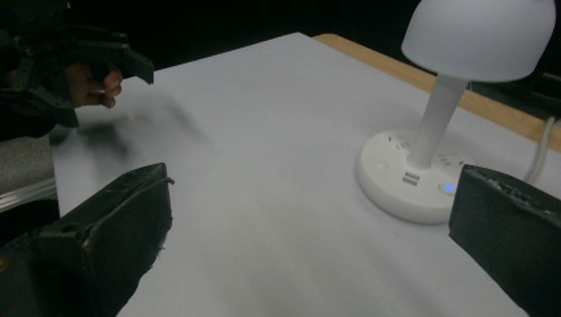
What depth would a depth sensor at the camera report for the spot at pixel (322, 211)?

I'd say 284 millimetres.

What depth would a depth sensor at the camera report for the lamp @ (463, 40)?

I'd say 180 millimetres.

What depth would a depth sensor at the camera report for the spot at pixel (207, 262)?

I'd say 248 millimetres.

What depth would a depth sensor at the camera report for the spot at pixel (397, 271)?

I'd say 237 millimetres.

What depth would a depth sensor at the camera report for the spot at pixel (383, 151)?

I'd say 304 millimetres.

